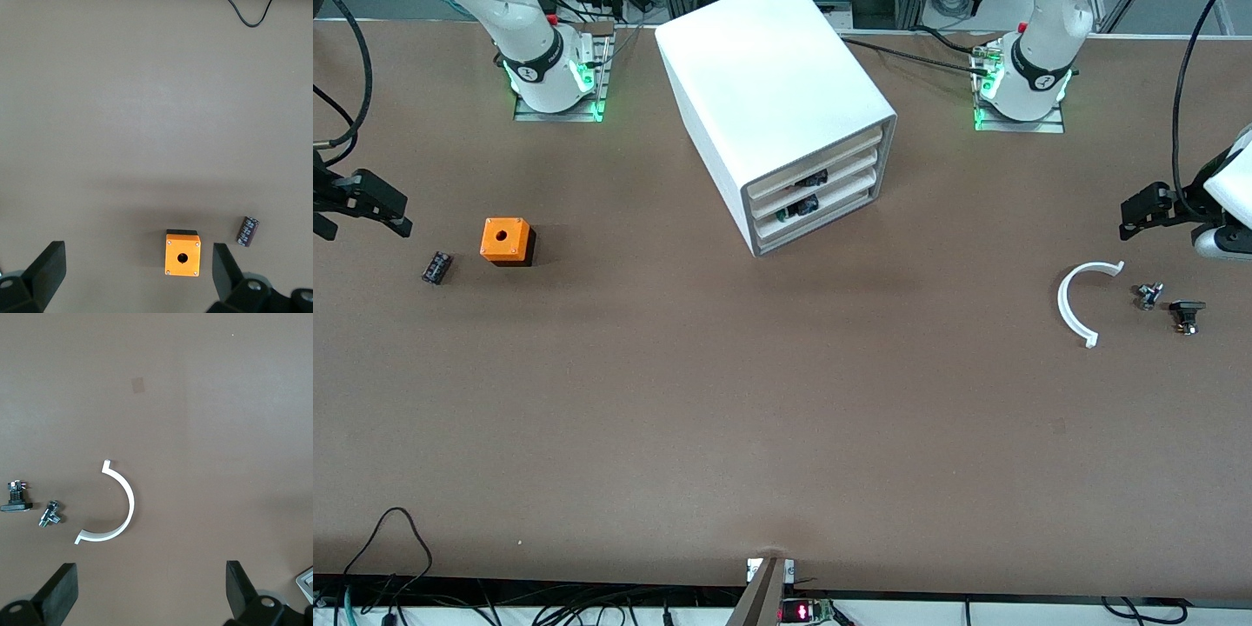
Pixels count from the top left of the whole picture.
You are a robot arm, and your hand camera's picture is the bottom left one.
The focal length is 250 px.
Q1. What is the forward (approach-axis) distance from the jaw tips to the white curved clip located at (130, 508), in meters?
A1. approx. 0.373 meters

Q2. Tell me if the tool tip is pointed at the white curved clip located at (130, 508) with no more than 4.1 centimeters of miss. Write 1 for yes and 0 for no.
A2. 0

